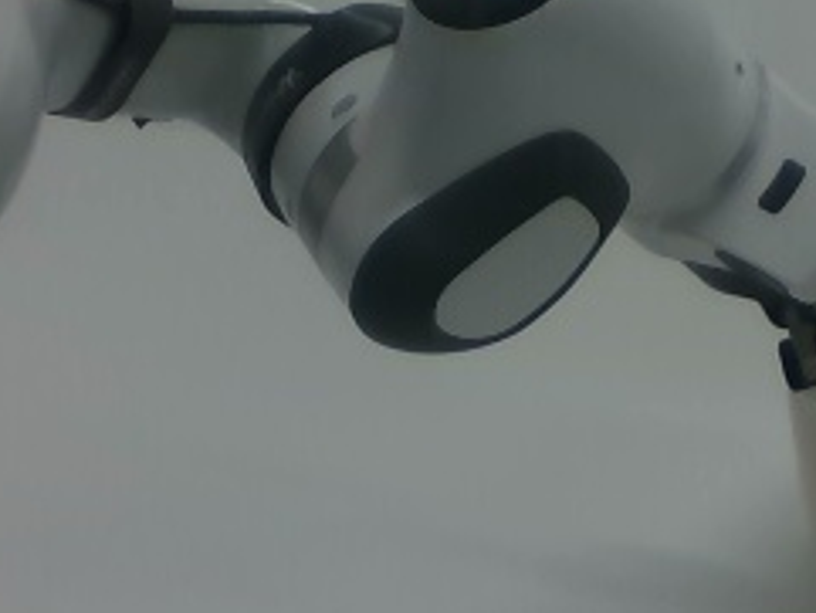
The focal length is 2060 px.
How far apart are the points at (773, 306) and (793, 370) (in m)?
0.034
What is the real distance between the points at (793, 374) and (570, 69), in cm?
23.9
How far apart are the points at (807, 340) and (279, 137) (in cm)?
25.7
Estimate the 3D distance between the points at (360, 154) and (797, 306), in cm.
23.2
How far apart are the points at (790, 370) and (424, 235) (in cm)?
23.4
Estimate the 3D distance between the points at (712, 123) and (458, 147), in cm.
10.7
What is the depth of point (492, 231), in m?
0.728
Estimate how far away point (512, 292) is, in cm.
75.3
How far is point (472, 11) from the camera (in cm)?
70.1
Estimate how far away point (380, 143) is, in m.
0.734
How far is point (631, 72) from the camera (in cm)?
72.4
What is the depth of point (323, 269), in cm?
76.3
